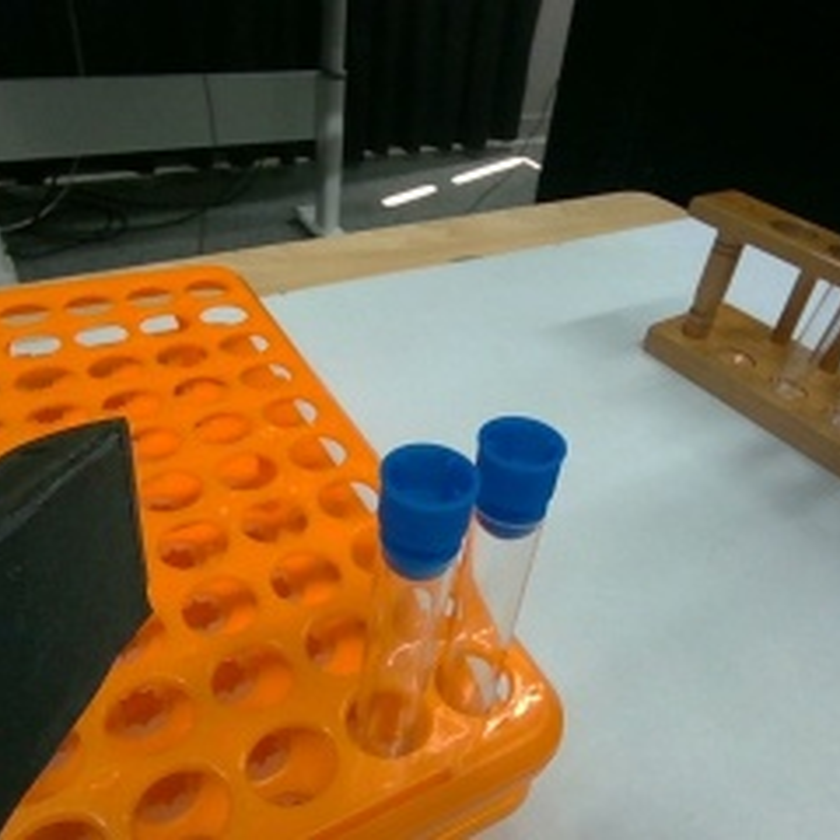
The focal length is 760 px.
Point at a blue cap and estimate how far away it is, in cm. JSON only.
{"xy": [428, 474], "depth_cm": 12.7}
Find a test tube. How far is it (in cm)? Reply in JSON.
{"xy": [519, 446], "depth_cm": 14.3}
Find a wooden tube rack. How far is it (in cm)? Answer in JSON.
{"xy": [715, 344], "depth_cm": 39.4}
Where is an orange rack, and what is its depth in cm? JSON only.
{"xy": [211, 750], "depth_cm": 15.6}
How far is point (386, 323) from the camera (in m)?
0.399
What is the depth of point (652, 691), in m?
0.239
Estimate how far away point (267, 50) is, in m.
2.005
